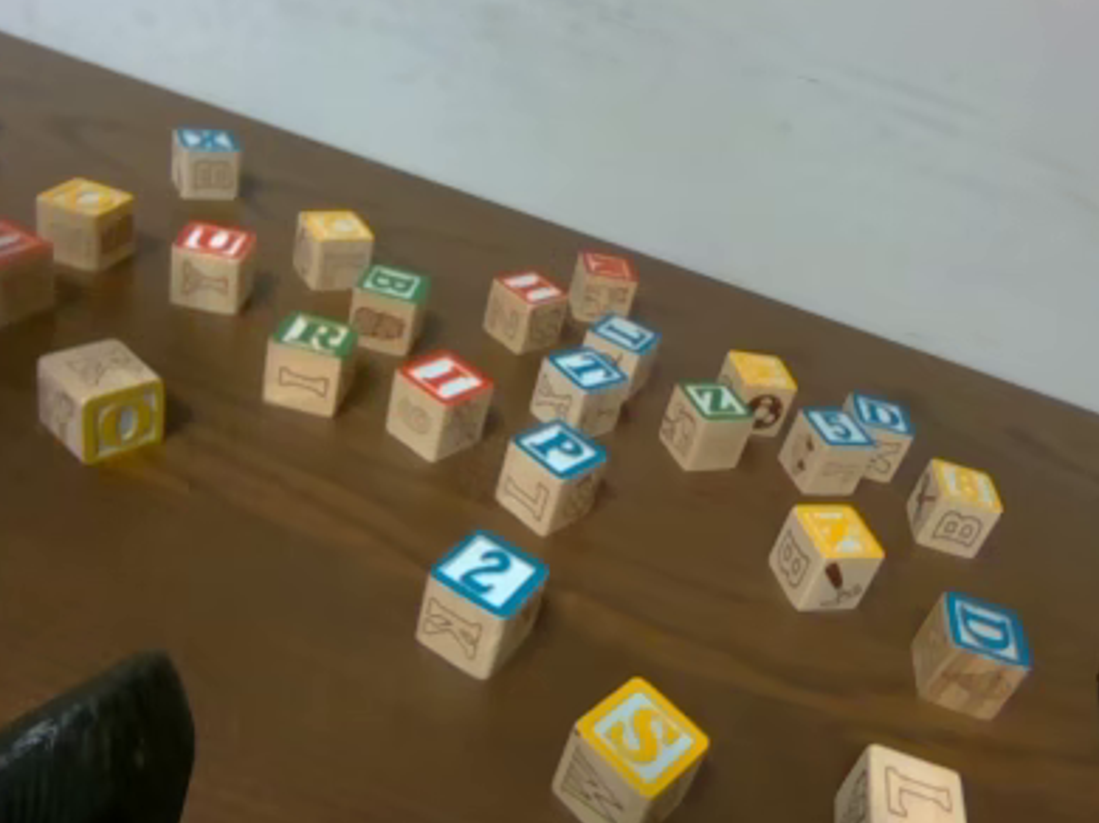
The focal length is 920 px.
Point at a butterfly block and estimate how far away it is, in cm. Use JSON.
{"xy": [973, 660], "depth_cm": 33.2}
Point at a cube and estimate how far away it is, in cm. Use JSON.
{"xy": [97, 384], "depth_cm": 31.7}
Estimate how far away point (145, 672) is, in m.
0.086
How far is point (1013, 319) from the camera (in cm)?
59.5
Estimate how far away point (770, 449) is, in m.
0.464
